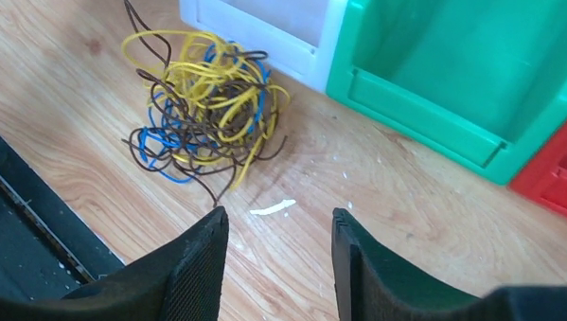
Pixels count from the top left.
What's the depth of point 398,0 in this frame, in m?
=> Approximately 0.255 meters.
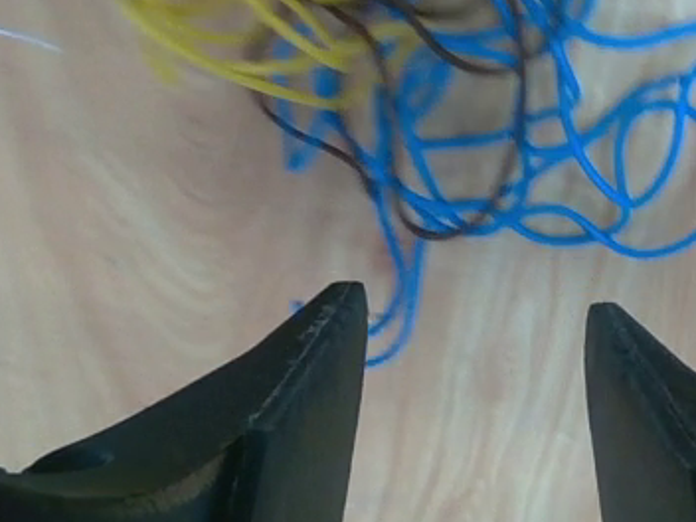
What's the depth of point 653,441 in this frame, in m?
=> Approximately 0.084 meters.
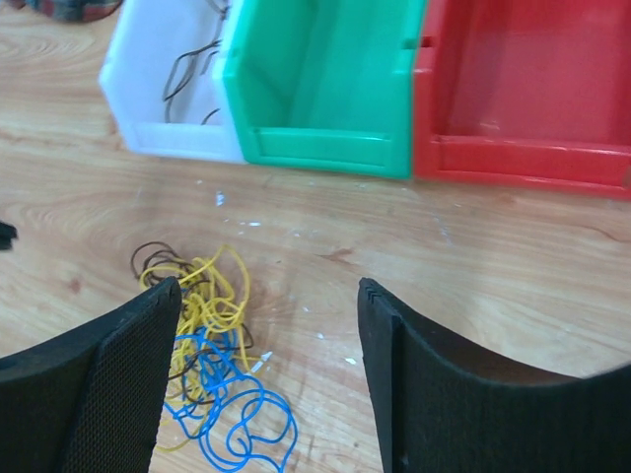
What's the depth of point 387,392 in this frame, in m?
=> Approximately 0.107 meters.
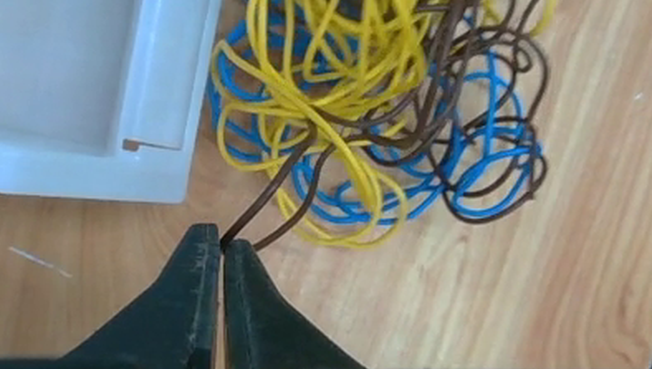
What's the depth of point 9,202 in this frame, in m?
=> Approximately 0.220 meters.
